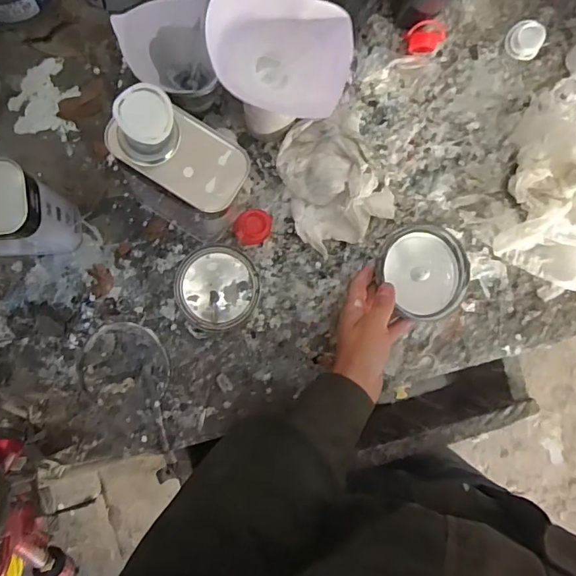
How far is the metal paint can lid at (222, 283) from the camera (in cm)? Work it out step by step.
Edge pixels: (173, 288), (261, 288)
True size ≈ 10.2 cm
Size in the image = 261 - 173 = 88 px
Focal length ≈ 480 px
Depth = focal length × true size / size in the image = 480 × 10.2 / 88 = 55.6 cm
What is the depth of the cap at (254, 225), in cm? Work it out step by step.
Edge pixels: (232, 227), (271, 227)
True size ≈ 4.6 cm
Size in the image = 271 - 232 = 39 px
Depth = focal length × true size / size in the image = 480 × 4.6 / 39 = 56.6 cm
